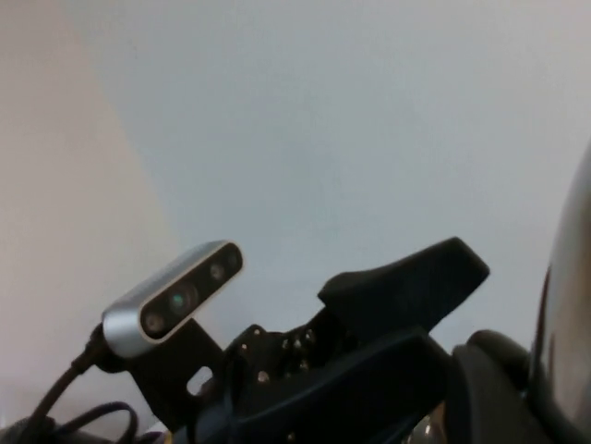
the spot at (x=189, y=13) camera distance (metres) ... 0.860
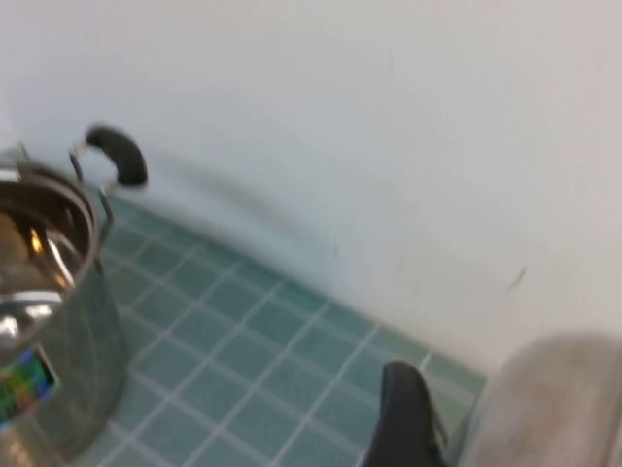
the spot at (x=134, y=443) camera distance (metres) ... 0.415
